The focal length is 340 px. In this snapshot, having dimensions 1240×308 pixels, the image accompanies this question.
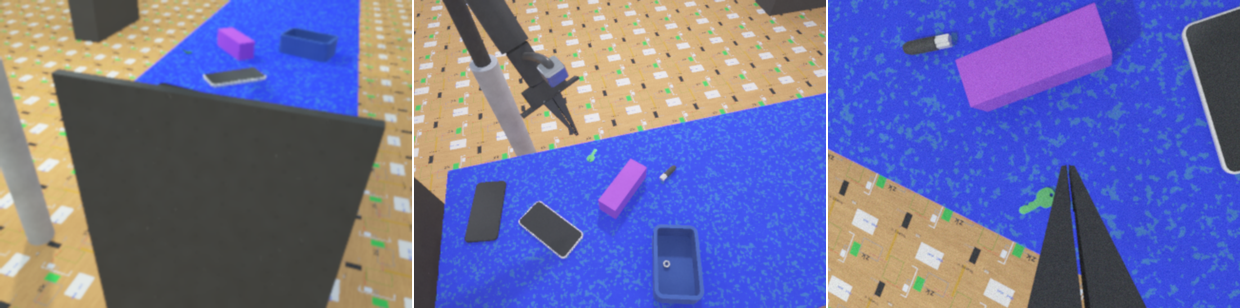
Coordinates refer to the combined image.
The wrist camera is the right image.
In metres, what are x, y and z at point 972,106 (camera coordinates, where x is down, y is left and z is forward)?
(-0.043, 0.056, 0.312)

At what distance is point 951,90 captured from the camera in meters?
0.366

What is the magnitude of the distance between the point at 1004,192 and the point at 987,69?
0.415ft

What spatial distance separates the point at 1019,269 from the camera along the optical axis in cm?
99.5

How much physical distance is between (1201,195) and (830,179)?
114.2 centimetres

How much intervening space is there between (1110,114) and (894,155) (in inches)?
9.32

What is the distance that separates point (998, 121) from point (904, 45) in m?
0.127

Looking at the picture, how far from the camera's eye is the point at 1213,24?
11.90 inches

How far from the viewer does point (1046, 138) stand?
0.346 m

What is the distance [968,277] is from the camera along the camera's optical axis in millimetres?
1029

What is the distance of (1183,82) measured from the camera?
31.7cm

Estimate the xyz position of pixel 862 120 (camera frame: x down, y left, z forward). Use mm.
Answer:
(-38, 192, 389)

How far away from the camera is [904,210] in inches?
42.03

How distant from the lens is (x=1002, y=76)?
0.306 m
